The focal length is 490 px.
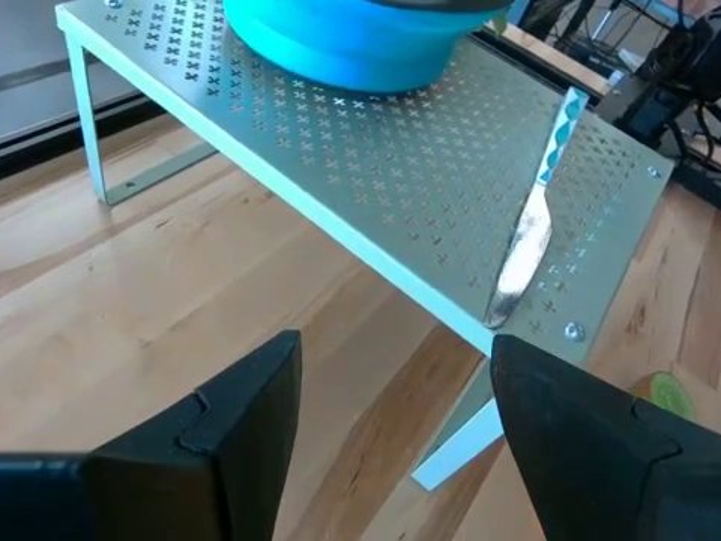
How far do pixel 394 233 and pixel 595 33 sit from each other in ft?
9.301

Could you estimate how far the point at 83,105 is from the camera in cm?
30.4

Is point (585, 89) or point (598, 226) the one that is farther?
point (585, 89)

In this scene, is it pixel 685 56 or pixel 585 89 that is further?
pixel 585 89

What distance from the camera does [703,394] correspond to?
1.367 feet

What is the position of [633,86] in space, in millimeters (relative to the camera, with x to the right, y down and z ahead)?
(388, -262, 699)

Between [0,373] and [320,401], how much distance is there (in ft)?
0.629

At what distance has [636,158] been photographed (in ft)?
1.052

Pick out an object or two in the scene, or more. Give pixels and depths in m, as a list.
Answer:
- slim knife [536, 226]: 0.243 m

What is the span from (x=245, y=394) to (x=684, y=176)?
715 millimetres

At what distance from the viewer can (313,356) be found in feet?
1.114

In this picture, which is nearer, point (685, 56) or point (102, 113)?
point (102, 113)

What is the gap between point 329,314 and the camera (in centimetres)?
36.6

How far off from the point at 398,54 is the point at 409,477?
24.6cm

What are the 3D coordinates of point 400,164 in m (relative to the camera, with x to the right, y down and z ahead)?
(0.020, -0.054, 0.250)

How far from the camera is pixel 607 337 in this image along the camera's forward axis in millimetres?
429

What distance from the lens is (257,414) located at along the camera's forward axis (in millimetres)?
73

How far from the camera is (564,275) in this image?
9.05 inches
